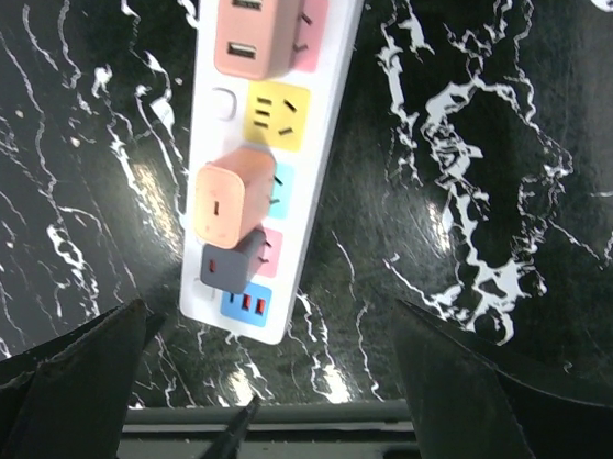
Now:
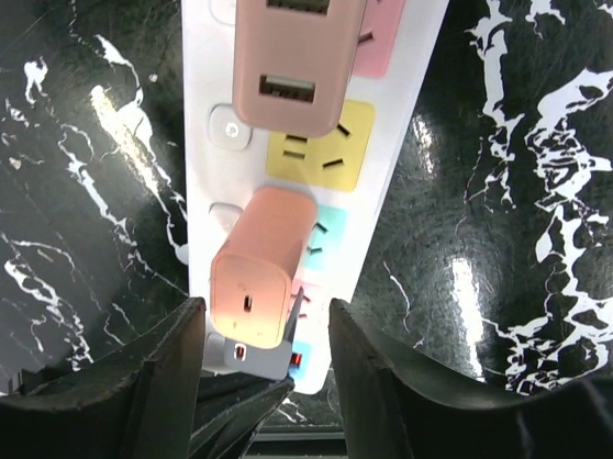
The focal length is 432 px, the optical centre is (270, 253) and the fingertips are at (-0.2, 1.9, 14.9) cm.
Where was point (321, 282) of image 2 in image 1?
[278, 229]
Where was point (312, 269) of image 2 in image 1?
[272, 217]
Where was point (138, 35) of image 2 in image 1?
[173, 53]
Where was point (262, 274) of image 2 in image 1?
[226, 181]
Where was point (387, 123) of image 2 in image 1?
[319, 102]
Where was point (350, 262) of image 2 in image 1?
[299, 212]
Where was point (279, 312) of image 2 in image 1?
[237, 215]
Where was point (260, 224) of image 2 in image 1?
[232, 160]
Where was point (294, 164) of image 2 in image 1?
[261, 131]
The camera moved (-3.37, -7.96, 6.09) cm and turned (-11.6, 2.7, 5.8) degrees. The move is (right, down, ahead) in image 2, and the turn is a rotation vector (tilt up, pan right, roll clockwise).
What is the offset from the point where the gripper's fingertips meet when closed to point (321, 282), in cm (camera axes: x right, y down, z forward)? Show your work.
Same point in image 1: (278, 229)
Lens distortion: small
With the camera's turn undone = (278, 229) rotated by (11.6, -2.7, -5.8) degrees = (250, 139)
Disparity in y = 139 - 282 = -143 px
Pixels from centre = 139 - 253 = -114 px
Depth = (focal length * move down - pixels from centre * move ahead) / disparity = (432 * (-7.96) - (-114) * 6.09) / (-143) = (-3438.72 - (-694.26)) / (-143) = -2744.46 / (-143) = 19.2 cm
Right of the camera = (x - centre x) * depth / focal length = (321 - 270) * 19.2 / 432 = 2.3 cm
Down from the camera = (y - centre y) * depth / focal length = (282 - 253) * 19.2 / 432 = 1.3 cm
From the fingertips = (right, down, depth) - fingertips = (2.3, 1.3, 19.2) - (-0.2, 1.9, 14.9) = (2.5, -0.6, 4.3) cm
Would the fingertips close on that exact spot? no
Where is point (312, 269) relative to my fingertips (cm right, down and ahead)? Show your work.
Same point in image 1: (272, 217)
Lens distortion: small
With the camera's turn undone = (272, 217) rotated by (11.6, -2.7, -5.8) degrees = (243, 127)
Disparity in y = 127 - 269 = -142 px
Pixels from centre = 127 - 253 = -126 px
Depth = (focal length * move down - pixels from centre * move ahead) / disparity = (432 * (-7.96) - (-126) * 6.09) / (-142) = (-3438.72 - (-767.34)) / (-142) = -2671.38 / (-142) = 18.8 cm
Right of the camera = (x - centre x) * depth / focal length = (312 - 270) * 18.8 / 432 = 1.8 cm
Down from the camera = (y - centre y) * depth / focal length = (269 - 253) * 18.8 / 432 = 0.7 cm
From the fingertips = (right, down, depth) - fingertips = (1.8, 0.7, 18.8) - (-0.2, 1.9, 14.9) = (2.0, -1.2, 3.9) cm
Would the fingertips close on that exact spot? no
